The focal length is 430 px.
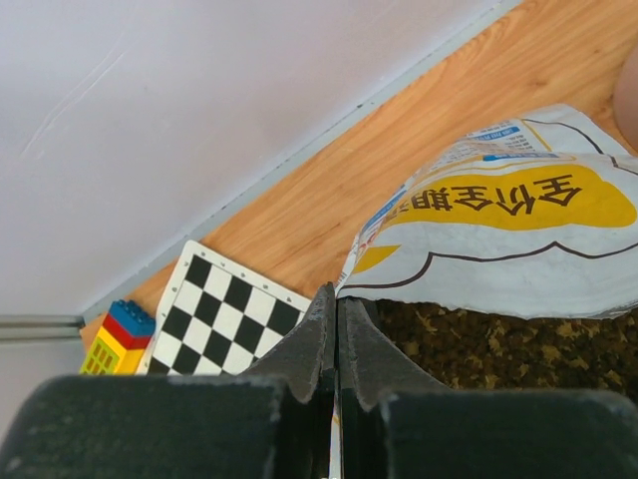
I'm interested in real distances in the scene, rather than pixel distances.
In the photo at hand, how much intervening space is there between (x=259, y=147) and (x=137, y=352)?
0.325m

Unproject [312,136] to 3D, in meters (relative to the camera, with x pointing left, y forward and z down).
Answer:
(0.007, 0.531, -0.126)

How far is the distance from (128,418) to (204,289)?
561 mm

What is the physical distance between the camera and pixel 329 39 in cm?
41.9

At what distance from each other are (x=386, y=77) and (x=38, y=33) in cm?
33.1

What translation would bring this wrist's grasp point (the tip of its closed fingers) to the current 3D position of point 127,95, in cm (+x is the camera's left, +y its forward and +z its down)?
(17.4, 23.6, -14.5)

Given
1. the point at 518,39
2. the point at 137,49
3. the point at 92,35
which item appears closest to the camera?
the point at 92,35

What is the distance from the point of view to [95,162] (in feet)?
1.442

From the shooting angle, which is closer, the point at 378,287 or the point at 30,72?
the point at 378,287

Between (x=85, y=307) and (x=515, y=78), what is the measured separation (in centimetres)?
68.2

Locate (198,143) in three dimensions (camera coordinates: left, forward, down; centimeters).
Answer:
(12.9, 47.3, -10.4)

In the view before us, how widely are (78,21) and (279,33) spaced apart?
158 millimetres

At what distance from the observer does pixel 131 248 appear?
59.9 cm

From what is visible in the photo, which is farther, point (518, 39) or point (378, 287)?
point (518, 39)

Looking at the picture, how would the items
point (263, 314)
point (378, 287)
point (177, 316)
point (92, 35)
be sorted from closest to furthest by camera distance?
1. point (378, 287)
2. point (92, 35)
3. point (263, 314)
4. point (177, 316)

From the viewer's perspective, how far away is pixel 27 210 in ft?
1.510

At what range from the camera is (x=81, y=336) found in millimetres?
709

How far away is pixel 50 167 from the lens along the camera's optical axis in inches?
16.65

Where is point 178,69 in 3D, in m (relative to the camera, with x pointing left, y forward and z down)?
(0.122, 0.384, -0.149)

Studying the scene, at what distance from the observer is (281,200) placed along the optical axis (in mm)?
541

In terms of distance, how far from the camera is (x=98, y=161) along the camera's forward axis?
43.9 cm

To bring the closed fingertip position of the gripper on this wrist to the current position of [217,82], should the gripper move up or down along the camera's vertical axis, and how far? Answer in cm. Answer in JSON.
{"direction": "up", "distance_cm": 16.7}

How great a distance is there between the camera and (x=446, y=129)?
0.455m

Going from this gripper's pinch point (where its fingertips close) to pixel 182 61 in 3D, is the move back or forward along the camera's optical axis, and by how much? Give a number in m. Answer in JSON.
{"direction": "forward", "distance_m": 0.228}

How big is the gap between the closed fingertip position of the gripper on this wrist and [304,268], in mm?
361

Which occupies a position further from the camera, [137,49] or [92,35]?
[137,49]

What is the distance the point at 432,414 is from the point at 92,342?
675 mm
